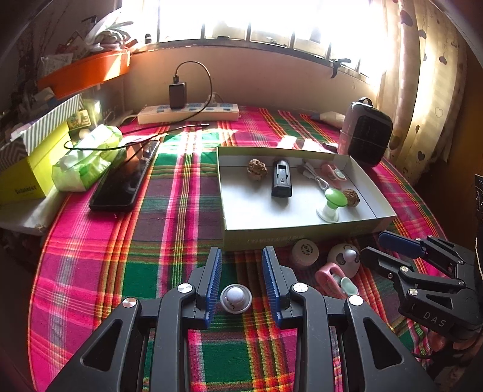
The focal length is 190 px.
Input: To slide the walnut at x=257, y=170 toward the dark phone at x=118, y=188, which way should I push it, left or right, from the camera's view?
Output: left
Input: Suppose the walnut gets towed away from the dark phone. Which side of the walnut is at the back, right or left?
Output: left
